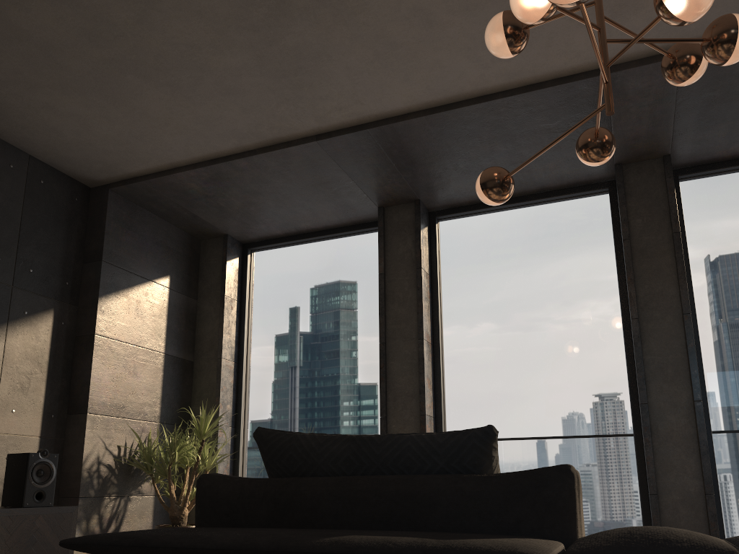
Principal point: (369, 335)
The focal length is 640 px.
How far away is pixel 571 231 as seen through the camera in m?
5.10

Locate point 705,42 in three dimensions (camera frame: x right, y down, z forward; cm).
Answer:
(133, -116, 253)

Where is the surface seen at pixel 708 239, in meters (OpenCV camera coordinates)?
(2.50, -0.71, 4.70)

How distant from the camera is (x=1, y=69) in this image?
3739 millimetres

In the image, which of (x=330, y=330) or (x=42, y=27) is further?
(x=330, y=330)

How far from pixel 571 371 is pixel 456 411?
0.94 meters

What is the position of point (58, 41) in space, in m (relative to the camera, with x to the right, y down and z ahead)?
(-1.71, -1.62, 3.51)

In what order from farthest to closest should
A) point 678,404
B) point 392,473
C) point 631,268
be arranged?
point 631,268
point 678,404
point 392,473

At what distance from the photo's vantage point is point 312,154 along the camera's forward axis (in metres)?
4.62

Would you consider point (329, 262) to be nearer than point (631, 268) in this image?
No

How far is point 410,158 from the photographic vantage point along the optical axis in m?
4.68

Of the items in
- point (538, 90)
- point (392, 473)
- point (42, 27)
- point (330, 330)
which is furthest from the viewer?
point (330, 330)

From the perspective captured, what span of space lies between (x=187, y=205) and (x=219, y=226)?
18.3 inches

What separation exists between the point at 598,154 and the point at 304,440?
2.46 meters

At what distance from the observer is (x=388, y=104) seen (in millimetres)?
4100

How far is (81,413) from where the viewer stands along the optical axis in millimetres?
4731

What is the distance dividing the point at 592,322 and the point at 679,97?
1676mm

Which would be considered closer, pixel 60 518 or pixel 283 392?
pixel 60 518

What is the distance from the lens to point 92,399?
4763mm

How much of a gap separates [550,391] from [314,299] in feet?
7.44

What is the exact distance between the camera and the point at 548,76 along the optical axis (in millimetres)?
3830

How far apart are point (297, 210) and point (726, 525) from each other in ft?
13.2

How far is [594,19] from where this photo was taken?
3364 mm
